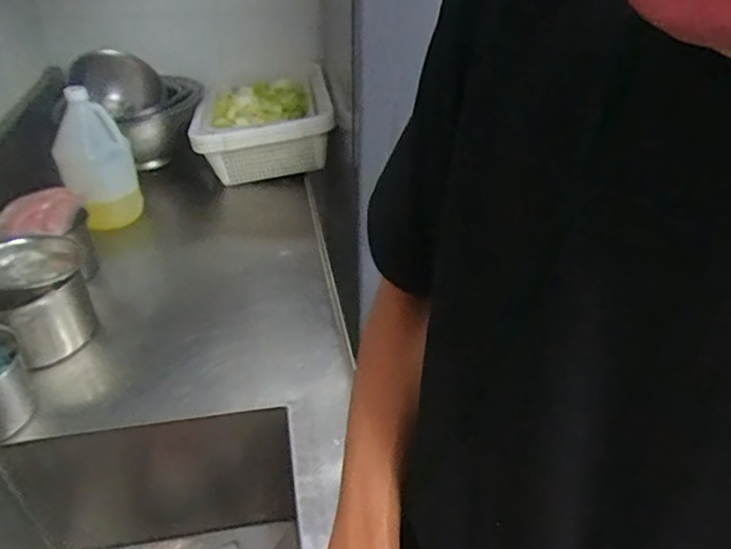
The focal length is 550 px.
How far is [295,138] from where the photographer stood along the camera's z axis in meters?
1.274

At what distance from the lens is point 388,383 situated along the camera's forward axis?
45.0 cm

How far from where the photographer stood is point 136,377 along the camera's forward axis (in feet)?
2.913

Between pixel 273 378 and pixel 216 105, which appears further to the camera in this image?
pixel 216 105

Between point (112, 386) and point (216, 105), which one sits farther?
point (216, 105)

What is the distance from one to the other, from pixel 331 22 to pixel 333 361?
3.011 feet

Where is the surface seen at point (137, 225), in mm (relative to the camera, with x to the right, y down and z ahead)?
(-508, -108, 1224)

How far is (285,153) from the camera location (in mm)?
1281

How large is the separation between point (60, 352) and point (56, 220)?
0.225 m

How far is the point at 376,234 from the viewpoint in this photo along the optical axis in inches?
18.52

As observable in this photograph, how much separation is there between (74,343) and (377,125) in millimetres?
621

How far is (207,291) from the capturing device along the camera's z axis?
1118 mm

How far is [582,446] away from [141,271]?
3.787ft

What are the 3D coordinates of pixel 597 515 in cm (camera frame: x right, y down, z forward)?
(10.9, 11.3, 25.8)

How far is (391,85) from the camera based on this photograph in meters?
0.931

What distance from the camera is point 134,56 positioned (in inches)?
50.79

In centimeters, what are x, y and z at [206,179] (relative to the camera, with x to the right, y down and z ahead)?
(-42.7, -25.4, 147.3)

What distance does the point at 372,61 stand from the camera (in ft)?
2.987

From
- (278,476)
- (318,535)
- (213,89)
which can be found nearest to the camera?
(318,535)

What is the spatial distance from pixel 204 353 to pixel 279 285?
0.220m

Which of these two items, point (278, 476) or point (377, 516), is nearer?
point (377, 516)

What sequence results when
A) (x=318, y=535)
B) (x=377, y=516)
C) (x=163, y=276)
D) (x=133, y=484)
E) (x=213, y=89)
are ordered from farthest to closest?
(x=213, y=89), (x=163, y=276), (x=133, y=484), (x=318, y=535), (x=377, y=516)

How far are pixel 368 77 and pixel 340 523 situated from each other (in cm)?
72.8
